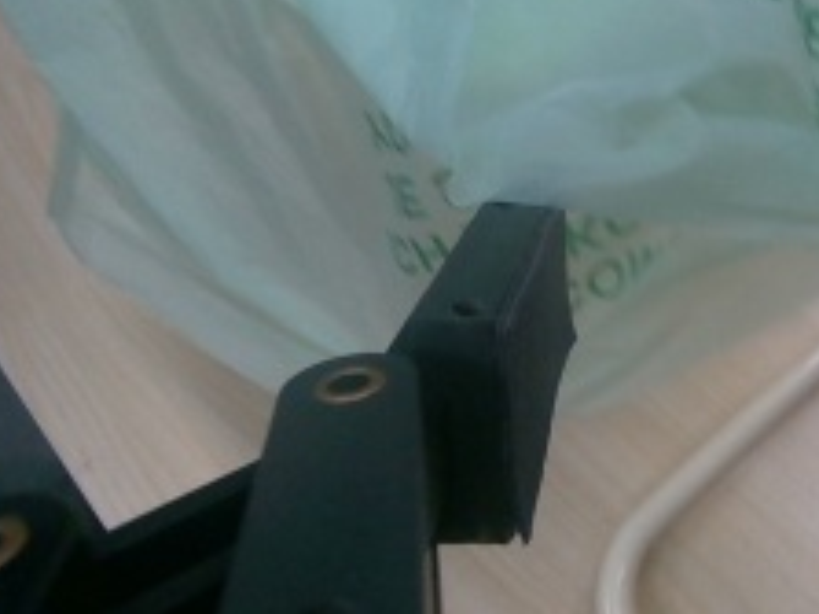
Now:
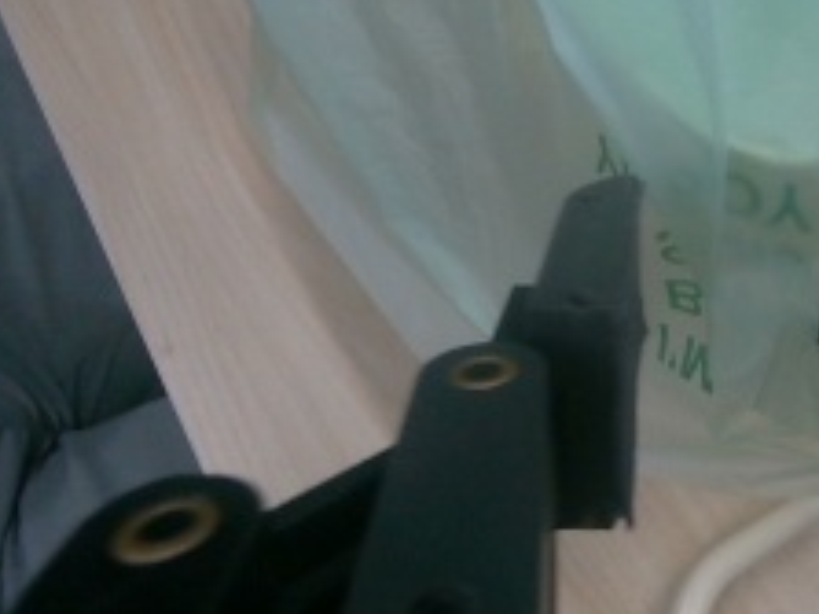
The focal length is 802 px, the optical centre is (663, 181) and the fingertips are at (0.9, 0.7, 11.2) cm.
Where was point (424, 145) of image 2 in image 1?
[247, 192]
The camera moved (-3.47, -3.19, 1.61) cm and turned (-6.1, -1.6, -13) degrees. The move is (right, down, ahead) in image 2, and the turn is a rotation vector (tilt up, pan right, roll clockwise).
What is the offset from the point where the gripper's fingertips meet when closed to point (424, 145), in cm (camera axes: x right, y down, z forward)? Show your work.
In image 1: (247, 192)
Lens distortion: small
With the camera's turn undone = (247, 192) rotated by (6.1, 1.6, 13) degrees = (288, 16)
Disparity in x = 288 - 424 = -136 px
Pixels from centre = 288 - 663 = -375 px
Depth = (focal length * move right - pixels from centre * move ahead) / disparity = (802 * (-3.47) - (-375) * 1.61) / (-136) = (-2782.94 - (-603.75)) / (-136) = -2179.19 / (-136) = 16.0 cm
Right of the camera = (x - centre x) * depth / focal length = (424 - 663) * 16.0 / 802 = -4.8 cm
Down from the camera = (y - centre y) * depth / focal length = (145 - 181) * 16.0 / 802 = -0.7 cm
Offset = (right, down, depth) - fingertips = (-4.8, -0.7, 16.0) - (0.9, 0.7, 11.2) = (-5.7, -1.4, 4.8) cm
Between the fingers? no
